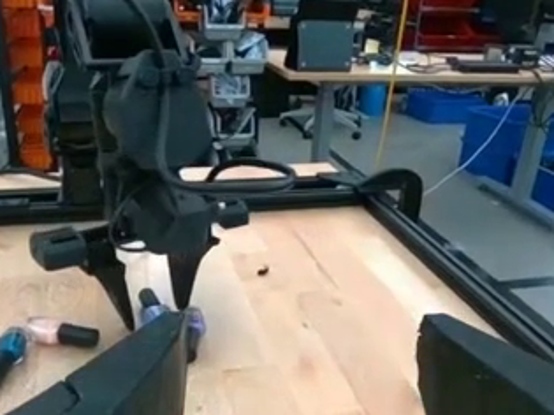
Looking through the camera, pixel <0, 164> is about 252 cm away.
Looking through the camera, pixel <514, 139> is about 323 cm away.
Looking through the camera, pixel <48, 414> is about 6 cm away.
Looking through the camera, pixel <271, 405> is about 41 cm away.
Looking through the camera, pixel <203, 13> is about 213 cm away.
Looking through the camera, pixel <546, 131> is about 297 cm away.
